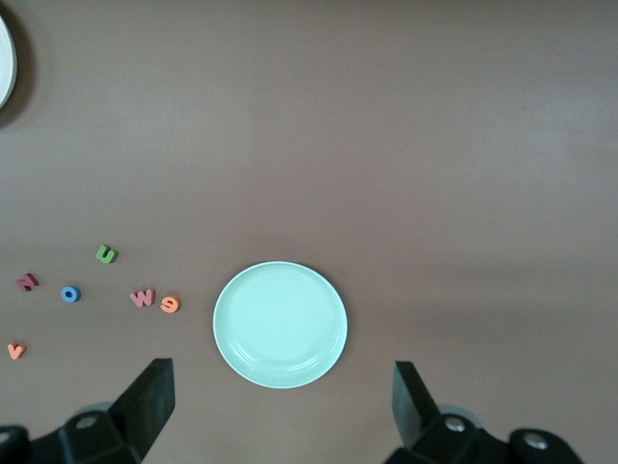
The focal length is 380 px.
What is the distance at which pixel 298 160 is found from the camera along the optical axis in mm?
535

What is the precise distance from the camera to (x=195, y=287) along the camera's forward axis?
1.875ft

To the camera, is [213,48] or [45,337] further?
[45,337]

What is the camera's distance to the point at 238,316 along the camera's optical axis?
1.862 ft

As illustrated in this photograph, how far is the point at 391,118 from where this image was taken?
52.1cm

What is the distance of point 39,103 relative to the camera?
1.774 feet

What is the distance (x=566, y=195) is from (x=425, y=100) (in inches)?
9.56

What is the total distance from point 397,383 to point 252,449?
571 mm

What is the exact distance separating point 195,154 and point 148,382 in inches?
18.05

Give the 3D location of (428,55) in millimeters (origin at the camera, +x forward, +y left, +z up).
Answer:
(506, -159, 242)

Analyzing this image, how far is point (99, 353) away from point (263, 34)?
548 mm

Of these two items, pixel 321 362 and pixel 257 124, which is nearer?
pixel 257 124

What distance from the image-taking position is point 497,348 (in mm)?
563

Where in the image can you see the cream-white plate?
(4, 61)

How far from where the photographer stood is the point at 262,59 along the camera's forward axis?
1.695 feet

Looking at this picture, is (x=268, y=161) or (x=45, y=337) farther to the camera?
(x=45, y=337)

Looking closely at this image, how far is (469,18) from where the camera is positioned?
1.629 feet

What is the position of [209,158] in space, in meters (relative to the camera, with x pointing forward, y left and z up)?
(0.540, 0.148, 0.109)
